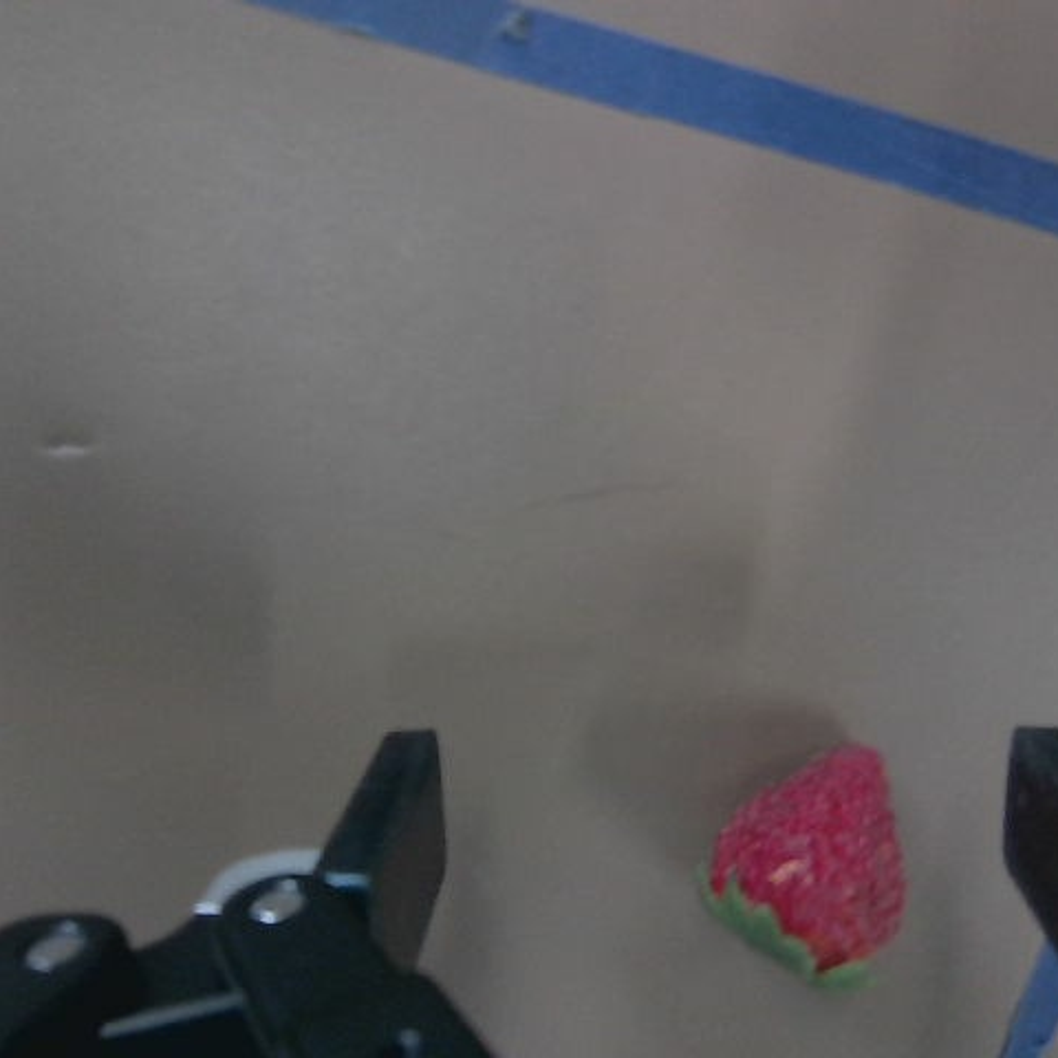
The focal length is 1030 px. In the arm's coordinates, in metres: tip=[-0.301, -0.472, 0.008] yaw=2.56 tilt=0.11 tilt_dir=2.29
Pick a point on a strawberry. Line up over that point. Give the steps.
Strawberry: at (803, 876)
Going straight down, the gripper lands at: (706, 727)
Gap right in the image ≈ 0.011 m
Gap up in the image ≈ -0.013 m
Image right, in the arm's axes = (cos(yaw), sin(yaw)) = (cos(2.56), sin(2.56)) = (-0.836, 0.549)
Image up, in the arm's axes = (-sin(yaw), cos(yaw)) = (-0.549, -0.836)
Move = gap right × image right + gap up × image up = 0.011 × (-0.836, 0.549) + (-0.013) × (-0.549, -0.836) = (-0.002, 0.017) m
Goal = tip + move = (-0.301, -0.472) + (-0.002, 0.017) = (-0.303, -0.455) m
Distance to move = √((-0.002)² + 0.017²) = 0.017 m
Lined up before moving (within 0.02 m)? 0.017 < 0.02, so yes
